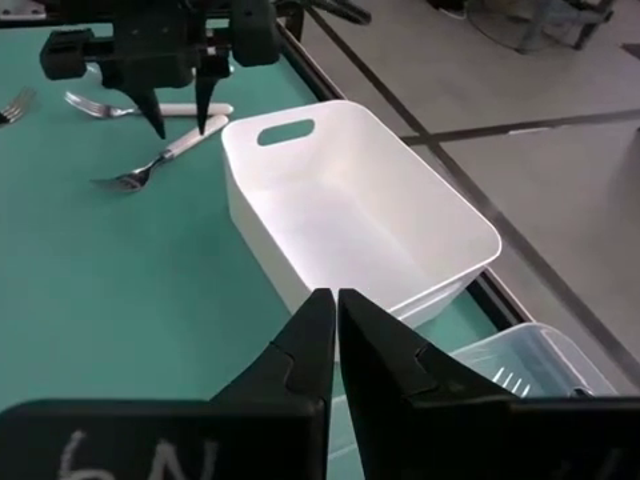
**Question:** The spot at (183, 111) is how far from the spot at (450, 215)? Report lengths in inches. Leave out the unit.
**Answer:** 11.9

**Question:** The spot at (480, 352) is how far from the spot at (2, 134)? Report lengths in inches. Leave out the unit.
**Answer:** 17.9

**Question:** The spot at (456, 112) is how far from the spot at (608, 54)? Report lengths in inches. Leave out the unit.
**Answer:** 67.8

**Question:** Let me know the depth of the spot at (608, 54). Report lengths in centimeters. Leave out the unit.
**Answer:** 310.8

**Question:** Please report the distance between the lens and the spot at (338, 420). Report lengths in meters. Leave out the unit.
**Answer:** 0.285

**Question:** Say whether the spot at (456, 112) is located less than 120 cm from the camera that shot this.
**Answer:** no

